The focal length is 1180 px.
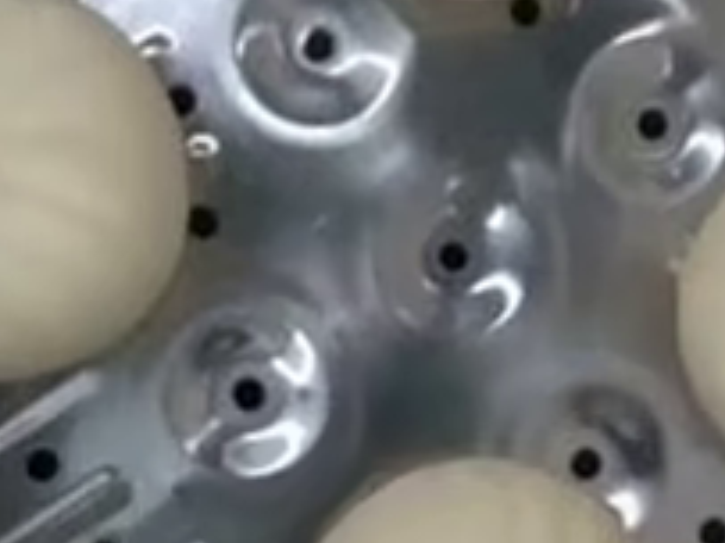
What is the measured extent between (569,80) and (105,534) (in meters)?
0.134

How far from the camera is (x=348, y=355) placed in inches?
9.59

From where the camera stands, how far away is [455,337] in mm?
244

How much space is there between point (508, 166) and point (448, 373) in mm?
45

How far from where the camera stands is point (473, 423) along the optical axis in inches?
9.51

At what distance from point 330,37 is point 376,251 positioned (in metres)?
0.045

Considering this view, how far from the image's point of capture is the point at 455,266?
0.247 metres

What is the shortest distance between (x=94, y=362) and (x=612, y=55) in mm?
124

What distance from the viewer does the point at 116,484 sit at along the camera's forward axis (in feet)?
0.791

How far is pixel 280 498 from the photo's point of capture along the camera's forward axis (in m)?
0.241

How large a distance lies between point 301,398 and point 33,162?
0.237ft

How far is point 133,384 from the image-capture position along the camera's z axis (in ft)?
0.797

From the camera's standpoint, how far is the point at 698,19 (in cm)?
25.0

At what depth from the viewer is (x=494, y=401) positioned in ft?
0.795

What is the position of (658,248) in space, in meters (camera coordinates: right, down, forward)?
(0.062, -0.005, 0.244)

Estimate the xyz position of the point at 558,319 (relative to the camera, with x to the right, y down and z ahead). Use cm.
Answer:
(4.1, 1.0, 24.4)

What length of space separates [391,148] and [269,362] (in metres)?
0.051

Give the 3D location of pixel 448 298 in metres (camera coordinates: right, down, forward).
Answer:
(0.018, 0.006, 0.244)
